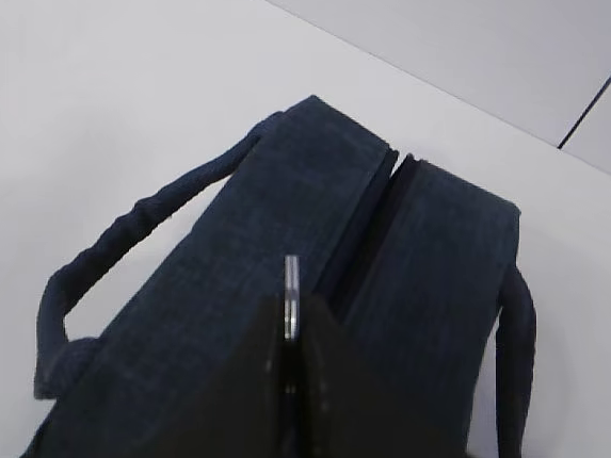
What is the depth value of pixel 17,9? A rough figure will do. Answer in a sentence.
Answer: The camera is 21 in from pixel 17,9.
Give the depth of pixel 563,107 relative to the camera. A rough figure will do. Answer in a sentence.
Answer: The depth is 18 in.
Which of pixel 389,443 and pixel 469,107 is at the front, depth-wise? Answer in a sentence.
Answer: Pixel 389,443 is closest.
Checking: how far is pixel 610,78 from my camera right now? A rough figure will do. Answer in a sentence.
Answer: I'd estimate 17 in.
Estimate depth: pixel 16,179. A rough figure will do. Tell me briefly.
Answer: Roughly 16 in from the viewpoint.
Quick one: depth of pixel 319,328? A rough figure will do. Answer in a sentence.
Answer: It's about 4 in away.
